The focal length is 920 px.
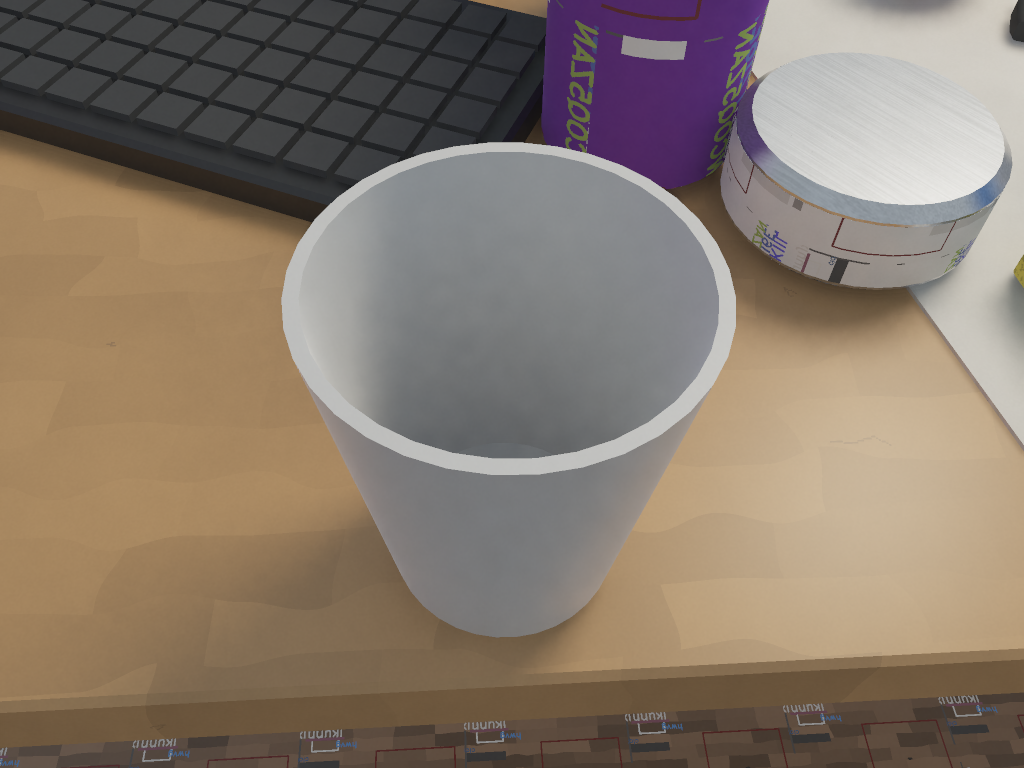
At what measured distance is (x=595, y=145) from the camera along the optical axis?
305 mm

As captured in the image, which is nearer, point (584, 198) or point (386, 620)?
point (584, 198)

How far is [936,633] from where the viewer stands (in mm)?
224

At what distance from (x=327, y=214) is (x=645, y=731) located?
0.845 m

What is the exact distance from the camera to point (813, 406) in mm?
266

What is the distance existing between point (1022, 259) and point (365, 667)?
234 millimetres

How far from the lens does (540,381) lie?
9.17 inches

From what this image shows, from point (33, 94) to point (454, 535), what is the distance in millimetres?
260

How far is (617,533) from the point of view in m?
0.184

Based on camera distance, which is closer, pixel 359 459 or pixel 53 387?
pixel 359 459

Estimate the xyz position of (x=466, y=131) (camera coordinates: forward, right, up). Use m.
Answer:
(0.315, -0.016, 0.086)

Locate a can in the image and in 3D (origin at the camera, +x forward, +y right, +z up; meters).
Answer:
[863, 170], at (0.274, 0.104, 0.063)

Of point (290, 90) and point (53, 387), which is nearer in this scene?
point (53, 387)

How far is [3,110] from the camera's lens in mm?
324

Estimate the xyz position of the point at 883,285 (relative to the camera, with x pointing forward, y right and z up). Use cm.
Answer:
(28.5, 11.5, 3.0)

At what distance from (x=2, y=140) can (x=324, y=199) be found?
5.18 inches

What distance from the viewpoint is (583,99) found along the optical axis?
295 millimetres

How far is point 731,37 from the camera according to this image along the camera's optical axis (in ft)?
0.899
